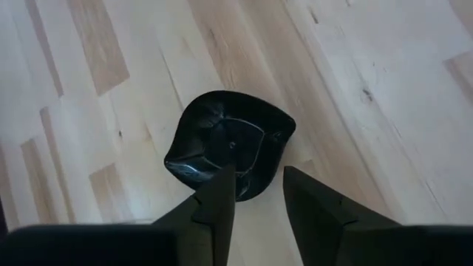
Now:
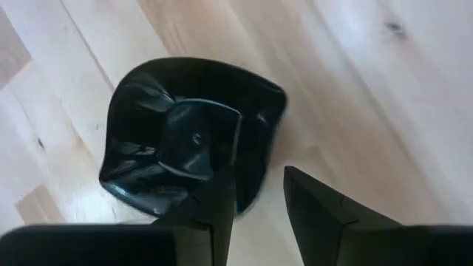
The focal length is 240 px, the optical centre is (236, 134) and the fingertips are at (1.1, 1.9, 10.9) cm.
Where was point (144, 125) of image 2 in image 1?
[202, 131]
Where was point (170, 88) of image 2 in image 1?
[224, 110]
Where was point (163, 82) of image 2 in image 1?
[220, 105]
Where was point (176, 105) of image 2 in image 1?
[223, 121]
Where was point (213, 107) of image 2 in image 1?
[247, 125]
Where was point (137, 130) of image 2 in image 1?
[197, 133]
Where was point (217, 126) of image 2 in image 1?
[247, 138]
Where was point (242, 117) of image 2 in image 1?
[264, 134]
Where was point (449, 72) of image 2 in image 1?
[399, 125]
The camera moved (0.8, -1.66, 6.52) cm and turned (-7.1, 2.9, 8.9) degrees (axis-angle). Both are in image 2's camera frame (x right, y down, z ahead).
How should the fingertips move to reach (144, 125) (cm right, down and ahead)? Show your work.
In image 1: (202, 131)
Lens distortion: small
With the camera's turn undone = (202, 131) rotated by (7.1, -2.9, -8.9) degrees = (187, 107)
Disparity in x = 187 - 144 = 43 px
Pixels from centre = 187 - 236 = -49 px
Depth = (focal length * move right - pixels from centre * move ahead) / disparity = (240 * 0.8 - (-49) * 6.52) / 43 = (192 - (-319.48)) / 43 = 511.48 / 43 = 11.9 cm
Right of the camera = (x - centre x) * depth / focal length = (144 - 236) * 11.9 / 240 = -4.6 cm
Down from the camera = (y - centre y) * depth / focal length = (125 - 134) * 11.9 / 240 = -0.4 cm
From the fingertips = (right, down, depth) - fingertips = (-4.6, -0.4, 11.9) - (1.1, 1.9, 10.9) = (-5.7, -2.3, 1.0) cm
Is that point where the fingertips would close? no
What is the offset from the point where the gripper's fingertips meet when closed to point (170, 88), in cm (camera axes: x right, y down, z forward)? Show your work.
In image 1: (224, 110)
Lens distortion: small
With the camera's turn undone = (224, 110) rotated by (7.1, -2.9, -8.9) degrees = (205, 83)
Disparity in x = 205 - 170 = 35 px
Pixels from centre = 205 - 236 = -31 px
Depth = (focal length * move right - pixels from centre * move ahead) / disparity = (240 * 0.8 - (-31) * 6.52) / 35 = (192 - (-202.12)) / 35 = 394.12 / 35 = 11.3 cm
Right of the camera = (x - centre x) * depth / focal length = (170 - 236) * 11.3 / 240 = -3.1 cm
Down from the camera = (y - centre y) * depth / focal length = (88 - 134) * 11.3 / 240 = -2.2 cm
From the fingertips = (right, down, depth) - fingertips = (-3.1, -2.2, 11.3) - (1.1, 1.9, 10.9) = (-4.2, -4.1, 0.4) cm
Is that point where the fingertips would close? no
